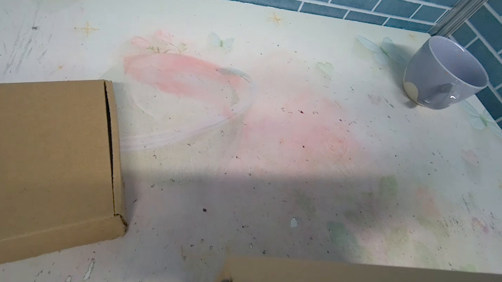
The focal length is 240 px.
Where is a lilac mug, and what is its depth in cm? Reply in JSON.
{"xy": [444, 73], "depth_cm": 38.5}
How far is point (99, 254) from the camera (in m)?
0.22
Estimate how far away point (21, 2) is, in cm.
32.7
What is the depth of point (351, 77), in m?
0.44
